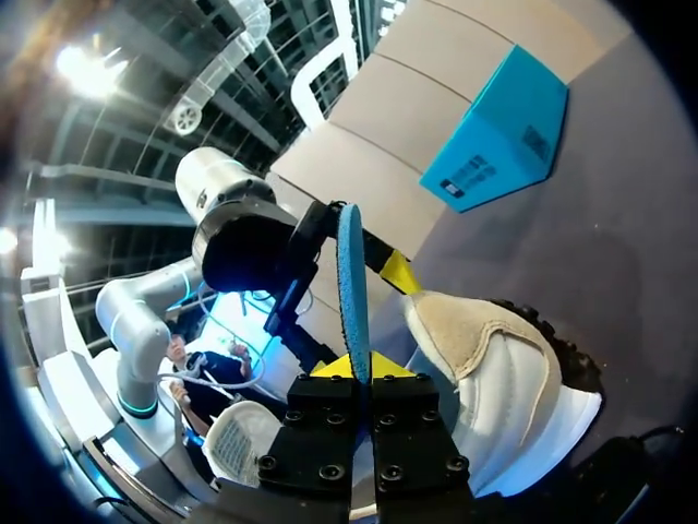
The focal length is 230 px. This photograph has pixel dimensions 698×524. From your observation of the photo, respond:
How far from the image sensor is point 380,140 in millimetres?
1704

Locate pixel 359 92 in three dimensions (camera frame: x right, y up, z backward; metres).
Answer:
(-0.042, 1.494, -1.529)

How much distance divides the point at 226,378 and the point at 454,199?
4.412ft

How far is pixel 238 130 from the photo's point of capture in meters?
4.05

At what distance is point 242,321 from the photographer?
5.974 ft

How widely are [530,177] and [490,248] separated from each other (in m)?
0.13

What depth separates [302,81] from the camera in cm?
372.4

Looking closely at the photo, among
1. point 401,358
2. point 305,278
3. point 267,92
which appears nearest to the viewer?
point 305,278

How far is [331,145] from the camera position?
1652 millimetres

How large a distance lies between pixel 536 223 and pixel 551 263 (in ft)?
0.27

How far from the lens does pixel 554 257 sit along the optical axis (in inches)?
6.43

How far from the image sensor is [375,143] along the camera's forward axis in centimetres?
172.5

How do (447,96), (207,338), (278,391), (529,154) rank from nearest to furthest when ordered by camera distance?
(529,154), (447,96), (207,338), (278,391)

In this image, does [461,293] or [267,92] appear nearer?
[461,293]

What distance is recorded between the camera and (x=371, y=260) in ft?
0.53

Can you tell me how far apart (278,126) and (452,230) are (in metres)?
5.78

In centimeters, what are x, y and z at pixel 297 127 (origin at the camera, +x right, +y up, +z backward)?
(-167.0, 352.0, -476.9)

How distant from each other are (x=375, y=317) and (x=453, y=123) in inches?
65.87

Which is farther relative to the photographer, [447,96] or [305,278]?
[447,96]

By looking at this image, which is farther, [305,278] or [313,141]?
[313,141]

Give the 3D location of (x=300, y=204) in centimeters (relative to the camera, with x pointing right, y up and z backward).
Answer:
(-45.4, 45.5, -154.9)

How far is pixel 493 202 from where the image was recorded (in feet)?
1.27

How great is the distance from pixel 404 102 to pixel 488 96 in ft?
5.66
